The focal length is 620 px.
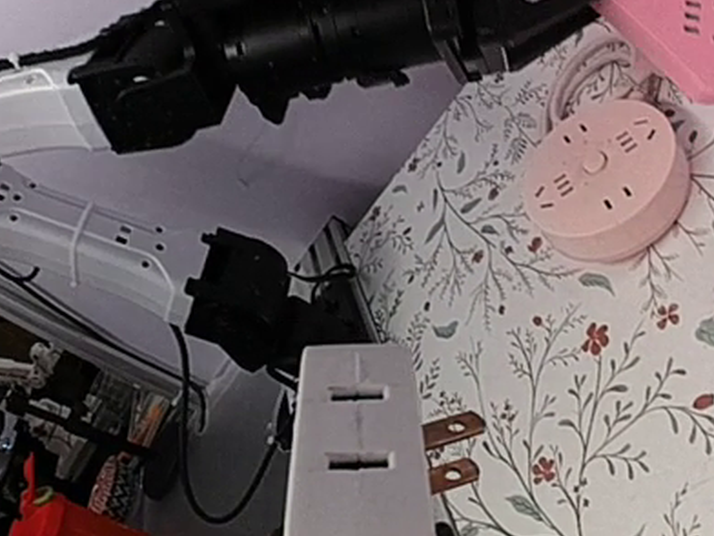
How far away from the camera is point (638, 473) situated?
26.3 cm

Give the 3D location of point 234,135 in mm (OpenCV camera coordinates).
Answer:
(-131, -140, 644)

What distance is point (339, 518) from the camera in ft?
0.215

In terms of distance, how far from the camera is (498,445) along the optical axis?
1.139 feet

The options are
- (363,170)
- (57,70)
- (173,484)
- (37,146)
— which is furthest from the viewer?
(173,484)

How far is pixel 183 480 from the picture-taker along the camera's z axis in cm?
67.2

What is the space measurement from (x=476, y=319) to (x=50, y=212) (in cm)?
32.3

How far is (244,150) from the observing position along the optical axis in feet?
2.147

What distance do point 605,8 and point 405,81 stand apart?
0.101 metres

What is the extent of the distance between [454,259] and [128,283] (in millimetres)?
250

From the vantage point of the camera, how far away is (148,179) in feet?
2.129

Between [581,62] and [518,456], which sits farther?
[581,62]

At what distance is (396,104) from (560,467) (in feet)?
1.478

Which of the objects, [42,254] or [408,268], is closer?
[42,254]

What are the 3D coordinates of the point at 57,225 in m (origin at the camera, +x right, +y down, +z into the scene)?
(-0.225, -0.030, 0.428)

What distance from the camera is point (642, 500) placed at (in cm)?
25.3

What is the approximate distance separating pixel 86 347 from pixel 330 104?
1.402 ft

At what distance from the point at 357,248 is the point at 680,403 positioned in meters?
0.401

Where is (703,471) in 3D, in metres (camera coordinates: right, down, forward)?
(0.152, 0.091, 0.234)

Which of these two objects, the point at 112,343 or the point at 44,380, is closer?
the point at 112,343

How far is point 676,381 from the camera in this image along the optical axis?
26.9 centimetres

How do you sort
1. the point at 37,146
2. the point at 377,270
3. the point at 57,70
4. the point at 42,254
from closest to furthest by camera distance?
the point at 57,70, the point at 37,146, the point at 42,254, the point at 377,270

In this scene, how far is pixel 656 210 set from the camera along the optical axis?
0.300 m
